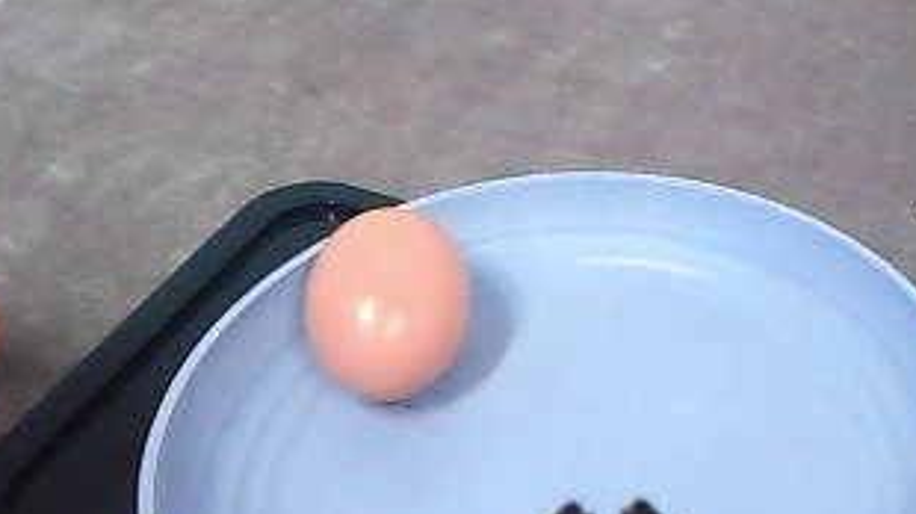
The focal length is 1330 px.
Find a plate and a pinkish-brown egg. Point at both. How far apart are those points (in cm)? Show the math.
Plate: pixel (684, 344), depth ≈ 36.8 cm
Pinkish-brown egg: pixel (388, 285), depth ≈ 33.9 cm
Difference in the image plane ≈ 7.9 cm
Depth difference = 36.8 − 33.9 = 2.9 cm
Straight-line distance = √(difference in the image plane² + depth difference²) = √(7.9² + 2.9²) = 8.4 cm
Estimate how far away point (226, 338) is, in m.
0.346
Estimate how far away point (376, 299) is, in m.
0.338
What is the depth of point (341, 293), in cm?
34.0
